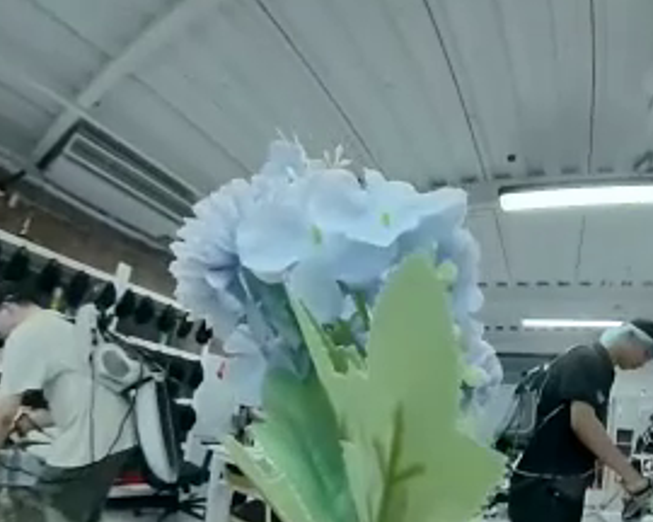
(1) Quick one: depth of the surface at (499, 109) (metres)?
Solution: The surface at (499, 109) sits about 2.05 meters away.
(2) Tell me how far into the scene the surface at (574, 206) sits, measured from the camera. In metres, please.
Solution: Maybe 2.57 meters.
(3) What is the depth value of the surface at (434, 155) (metres)?
Solution: Around 2.55 meters.
(4) Guess how far the surface at (501, 90) is from the lens. In metres, please.
Solution: The depth is 1.93 meters.
(5) Find which of the surface at (90, 356) and the surface at (344, 100) lies farther from the camera.
Solution: I think the surface at (344, 100).
(6) how far away is the surface at (615, 238) from the camera in this shot
In metres, please.
Solution: About 2.72 meters.
